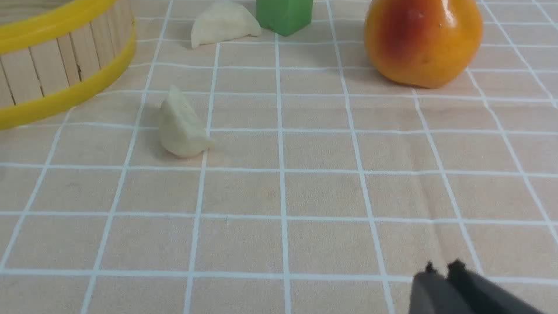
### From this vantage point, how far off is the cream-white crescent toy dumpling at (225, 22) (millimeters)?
That's 434 millimeters.

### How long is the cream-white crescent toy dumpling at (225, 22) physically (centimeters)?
I'd put the cream-white crescent toy dumpling at (225, 22) at 5.0 centimeters.

